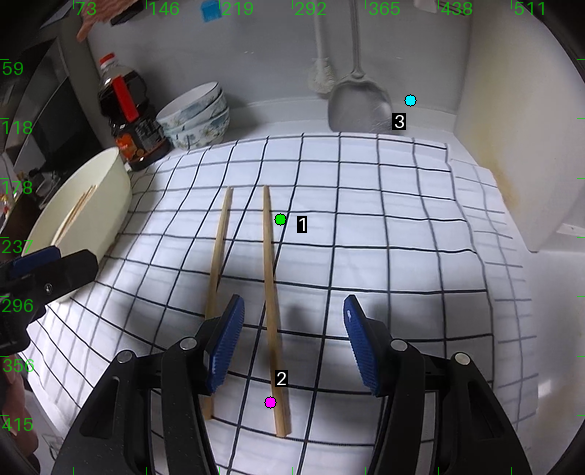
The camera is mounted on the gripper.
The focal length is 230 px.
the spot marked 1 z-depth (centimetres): 21.8
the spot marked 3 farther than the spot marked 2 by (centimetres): 16.1
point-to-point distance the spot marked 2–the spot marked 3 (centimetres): 45.0
